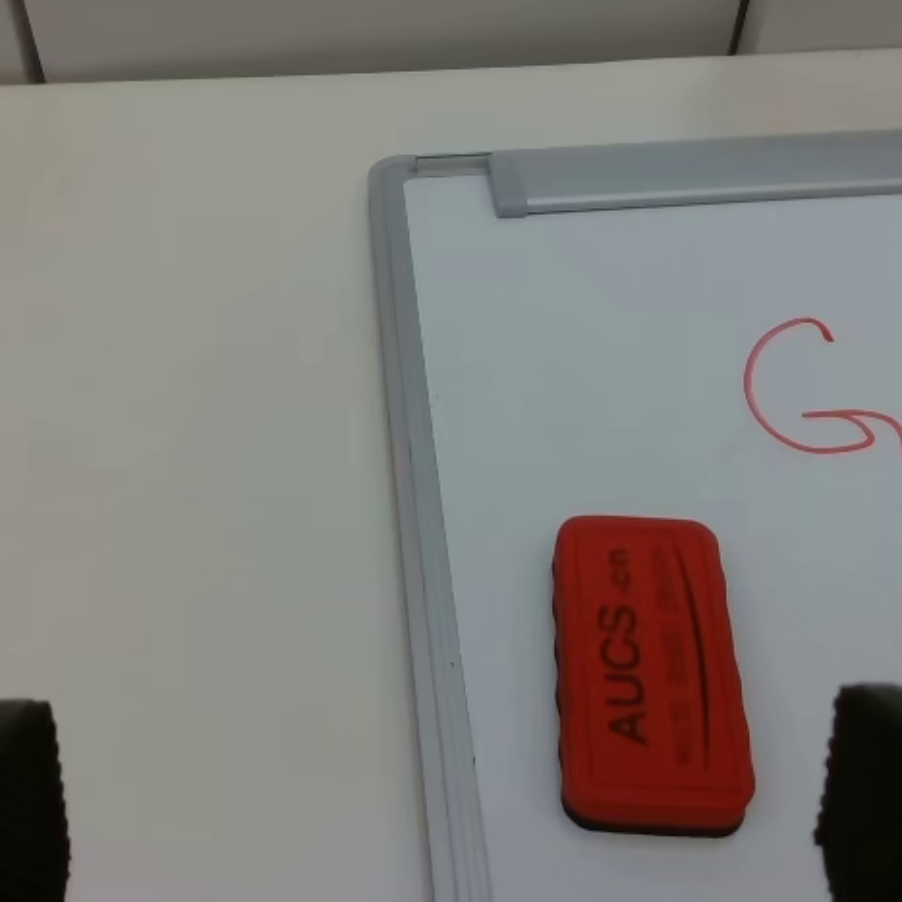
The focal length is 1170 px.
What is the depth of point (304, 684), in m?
0.400
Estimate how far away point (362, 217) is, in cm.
56.8
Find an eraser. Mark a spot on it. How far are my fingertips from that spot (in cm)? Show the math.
Where the fingertips would meet: at (439, 731), depth ≈ 12.4 cm
Eraser: at (651, 669), depth ≈ 37.5 cm
Forward = object depth − fingertip depth = 37.5 − 12.4 = 25.1 cm
Right of the fingertips ≈ 7.4 cm
Down from the fingertips ≈ 4.1 cm
Distance = √(forward² + right² + down²) = √(25.1² + 7.4² + 4.1²) = 26.5 cm
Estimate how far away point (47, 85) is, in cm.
63.5
